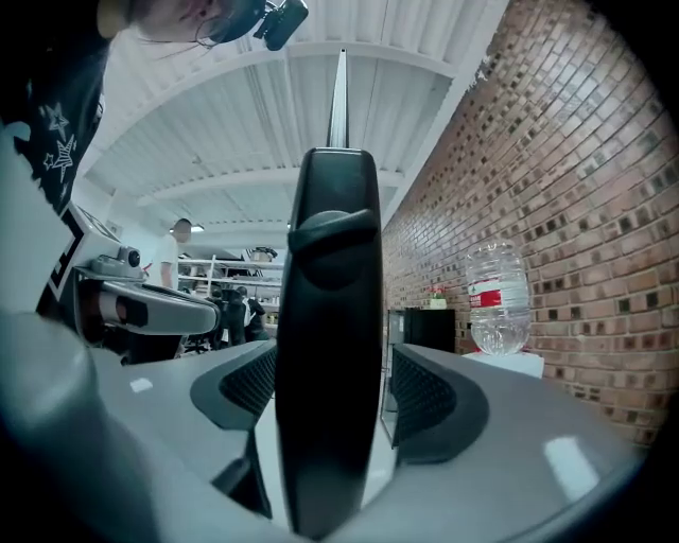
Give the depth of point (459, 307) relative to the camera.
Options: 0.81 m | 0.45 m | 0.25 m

0.81 m

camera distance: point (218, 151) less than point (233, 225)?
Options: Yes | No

Yes

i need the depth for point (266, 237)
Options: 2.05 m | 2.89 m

2.89 m

